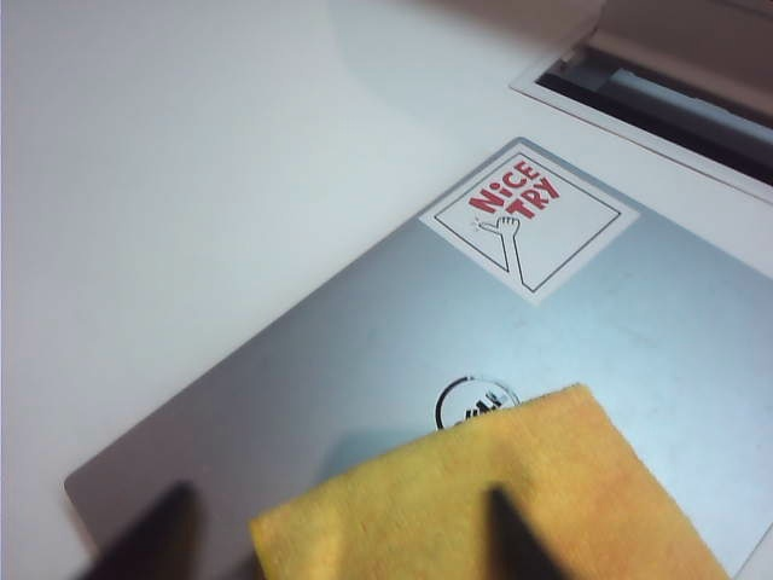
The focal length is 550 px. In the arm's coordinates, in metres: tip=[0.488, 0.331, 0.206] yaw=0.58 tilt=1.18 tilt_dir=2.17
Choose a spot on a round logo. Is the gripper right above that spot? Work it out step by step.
Round logo: at (477, 402)
Going straight down, the gripper lands: below the image
Error right in the image: about 0.040 m
Error up in the image: about 0.084 m
Image right, in the arm's axes = (cos(yaw), sin(yaw)) = (cos(0.58), sin(0.58)) = (0.836, 0.548)
Image up, in the arm's axes = (-sin(yaw), cos(yaw)) = (-0.548, 0.836)
Move = error right * image right + error up * image up = 0.040 * (0.836, 0.548) + 0.084 * (-0.548, 0.836) = (-0.013, 0.092) m
Target = tip + move = (0.488, 0.331) + (-0.013, 0.092) = (0.475, 0.423) m
Distance to move = sqrt((-0.013)^2 + 0.092^2) = 0.093 m
Lined up (within 0.02 m)? 0.093 >= 0.02, so no
